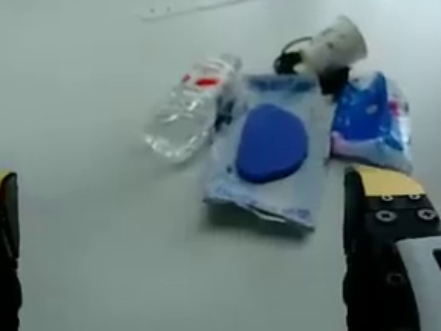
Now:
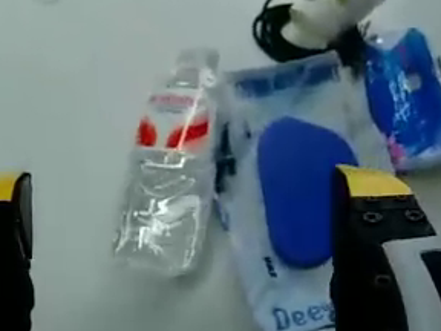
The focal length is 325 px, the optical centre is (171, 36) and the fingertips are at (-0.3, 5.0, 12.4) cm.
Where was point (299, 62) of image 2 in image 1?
[290, 76]
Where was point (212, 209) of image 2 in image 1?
[208, 137]
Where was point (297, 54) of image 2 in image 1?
[296, 78]
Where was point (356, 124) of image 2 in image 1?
[315, 118]
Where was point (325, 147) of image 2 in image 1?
[289, 124]
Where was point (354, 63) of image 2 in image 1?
[336, 92]
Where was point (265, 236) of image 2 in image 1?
[233, 157]
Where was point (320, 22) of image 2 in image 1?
[315, 59]
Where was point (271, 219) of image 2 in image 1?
[241, 151]
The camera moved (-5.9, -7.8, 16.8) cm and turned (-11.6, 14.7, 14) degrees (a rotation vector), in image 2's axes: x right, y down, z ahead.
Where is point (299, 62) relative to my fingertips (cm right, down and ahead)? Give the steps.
In image 1: (290, 76)
Lens distortion: small
With the camera's turn undone = (290, 76) rotated by (11.6, -14.7, -14) degrees = (200, -9)
Disparity in x = 200 - 299 = -99 px
Pixels from centre = 200 - 171 = 29 px
Depth = (focal length × move right - pixels from centre × move ahead) / disparity = (325 × (-5.9) - 29 × 16.8) / (-99) = (-1917.5 - 487.2) / (-99) = -2404.7 / (-99) = 24.3 cm
Right of the camera ≈ 10.1 cm
Down from the camera ≈ 2.0 cm
Offset = (right, down, depth) - fingertips = (10.1, 2.0, 24.3) - (-0.3, 5.0, 12.4) = (10.4, -3.0, 11.9) cm
Would the fingertips close on that exact spot? no
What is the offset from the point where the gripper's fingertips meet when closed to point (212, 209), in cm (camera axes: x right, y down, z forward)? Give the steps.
In image 1: (208, 137)
Lens distortion: too large to triangulate
Depth ≈ 19.3 cm
Right of the camera ≈ 2.7 cm
Down from the camera ≈ 11.4 cm
Offset = (right, down, depth) - fingertips = (2.7, 11.4, 19.3) - (-0.3, 5.0, 12.4) = (3.0, 6.4, 6.9) cm
Would the fingertips close on that exact spot? no
